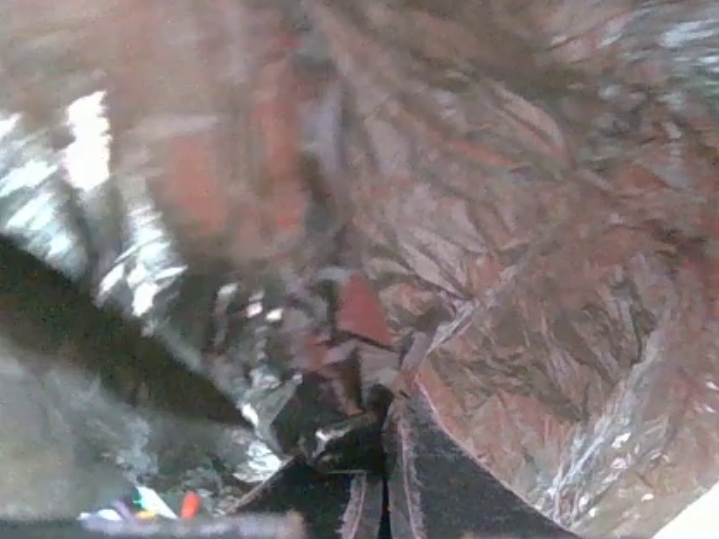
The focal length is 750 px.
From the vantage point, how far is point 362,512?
0.081 m

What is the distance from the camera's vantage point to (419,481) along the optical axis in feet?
0.286

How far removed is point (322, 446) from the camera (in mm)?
100

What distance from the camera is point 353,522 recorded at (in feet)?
0.248

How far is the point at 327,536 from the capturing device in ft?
0.230
